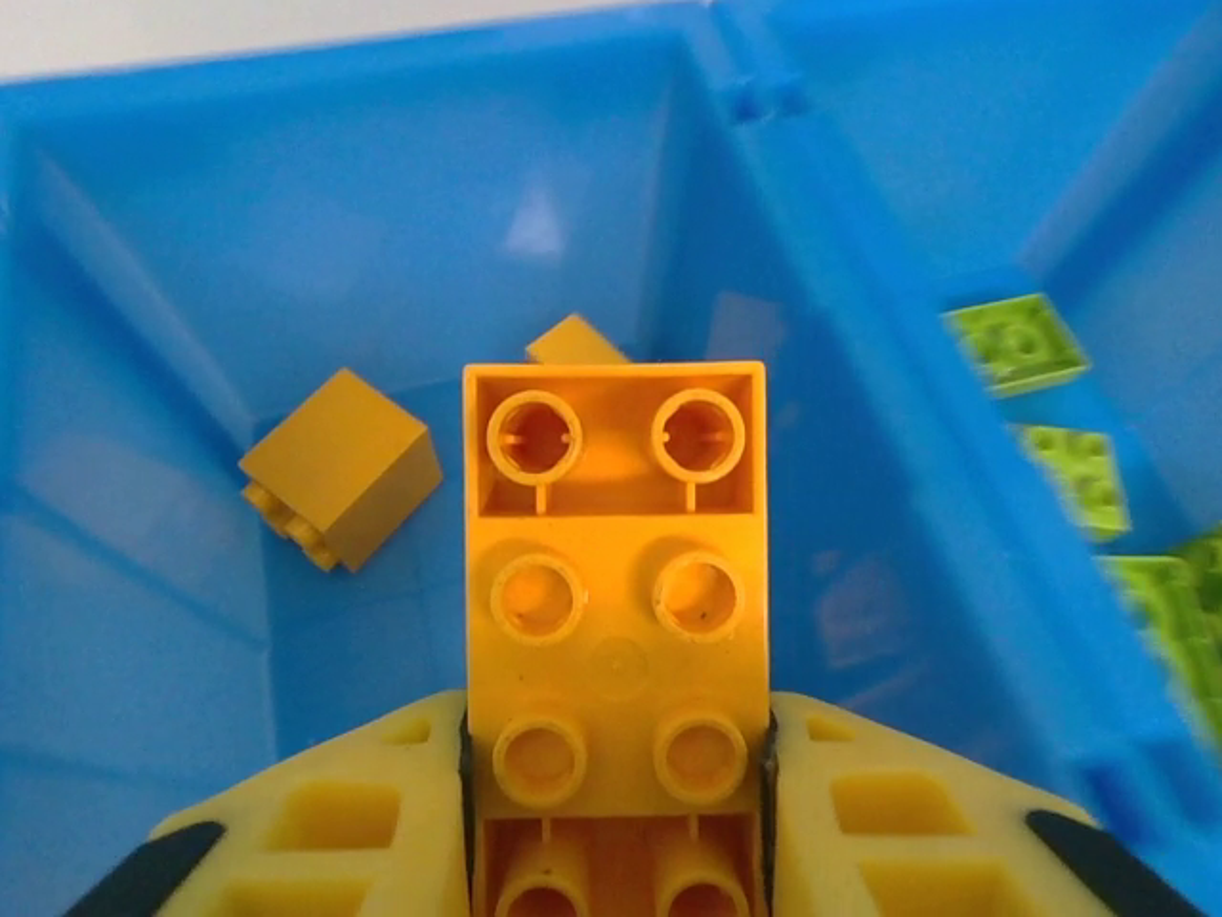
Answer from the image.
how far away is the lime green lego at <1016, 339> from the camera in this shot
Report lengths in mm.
253 mm
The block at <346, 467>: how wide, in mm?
45 mm
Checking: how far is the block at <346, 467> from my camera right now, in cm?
19.4 cm
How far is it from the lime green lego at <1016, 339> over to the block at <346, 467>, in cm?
21.8 cm
